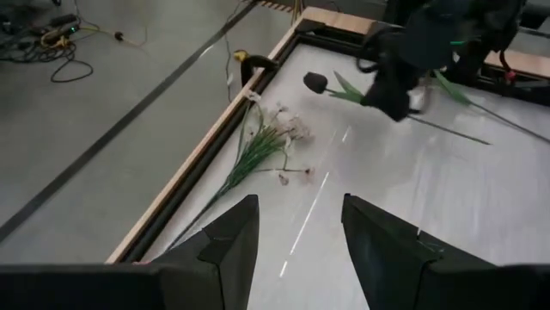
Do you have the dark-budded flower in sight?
Yes

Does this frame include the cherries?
No

